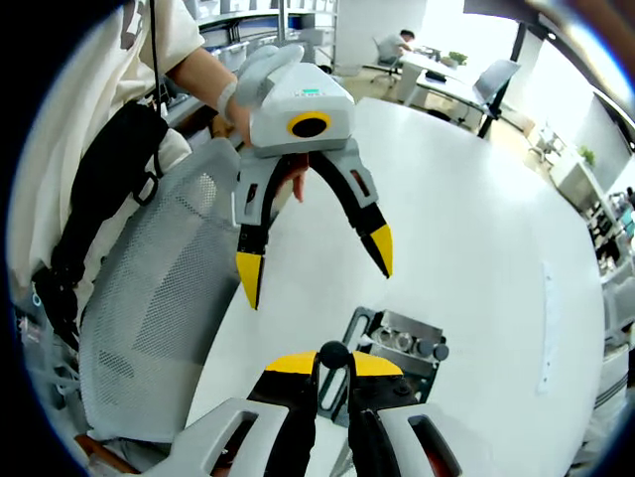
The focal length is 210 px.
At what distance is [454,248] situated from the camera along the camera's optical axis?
0.316m

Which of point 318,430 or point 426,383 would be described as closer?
point 318,430

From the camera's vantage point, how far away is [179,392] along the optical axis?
0.196m

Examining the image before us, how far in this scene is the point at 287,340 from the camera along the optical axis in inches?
9.82

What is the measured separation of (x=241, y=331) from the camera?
251 millimetres

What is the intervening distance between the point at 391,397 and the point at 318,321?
20.6 centimetres

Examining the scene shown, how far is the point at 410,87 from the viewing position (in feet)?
6.144

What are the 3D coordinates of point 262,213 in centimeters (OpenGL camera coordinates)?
(-5.0, 3.0, -15.1)

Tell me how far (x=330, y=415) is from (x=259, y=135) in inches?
11.48

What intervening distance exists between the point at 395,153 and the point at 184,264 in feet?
1.523

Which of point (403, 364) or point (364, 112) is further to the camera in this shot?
point (364, 112)

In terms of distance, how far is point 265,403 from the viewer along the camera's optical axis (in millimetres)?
55

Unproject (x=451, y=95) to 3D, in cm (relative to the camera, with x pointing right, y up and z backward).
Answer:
(42.8, 54.3, -48.3)

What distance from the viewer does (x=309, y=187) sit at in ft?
1.198

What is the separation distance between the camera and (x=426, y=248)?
1.031ft

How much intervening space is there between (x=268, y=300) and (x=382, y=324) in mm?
152

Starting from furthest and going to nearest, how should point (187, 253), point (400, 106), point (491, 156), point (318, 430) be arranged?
point (400, 106), point (491, 156), point (187, 253), point (318, 430)
